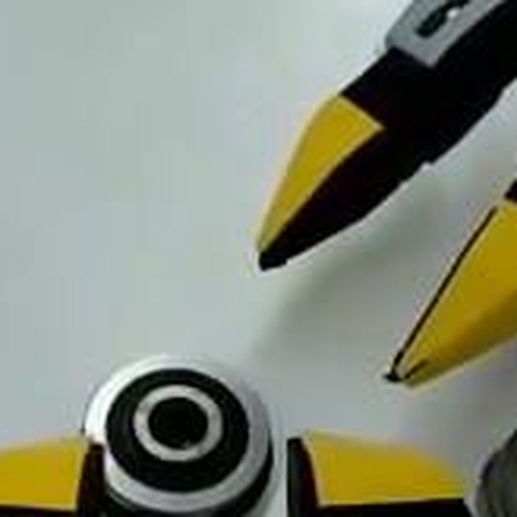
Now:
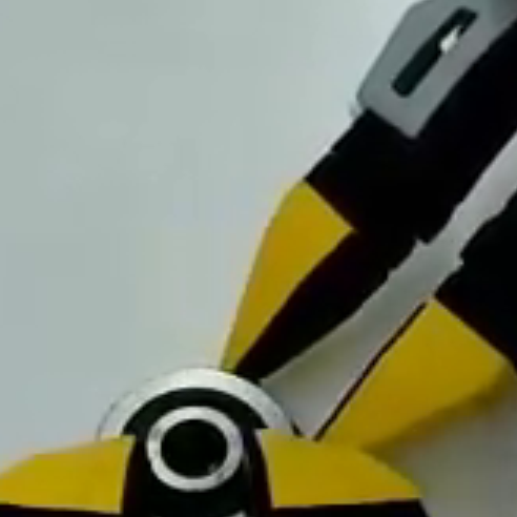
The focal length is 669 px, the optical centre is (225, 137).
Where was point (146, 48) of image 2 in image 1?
[127, 46]
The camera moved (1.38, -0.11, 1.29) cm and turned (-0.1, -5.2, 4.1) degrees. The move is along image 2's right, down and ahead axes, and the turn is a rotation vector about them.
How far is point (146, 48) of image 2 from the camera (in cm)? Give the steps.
Same point in image 1: (127, 46)
Lens distortion: small
Corrected for the turn = (127, 46) rotated by (0.1, 5.2, -4.1) degrees = (182, 51)
Parallax in x = 182 − 146 = 36 px
Pixels from centre = 182 − 225 = -43 px
Depth = (focal length × move right − pixels from centre × move ahead) / parallax = (669 × 1.38 − (-43) × 1.29) / 36 = (923.22 − (-55.47)) / 36 = 978.69 / 36 = 27.2 cm
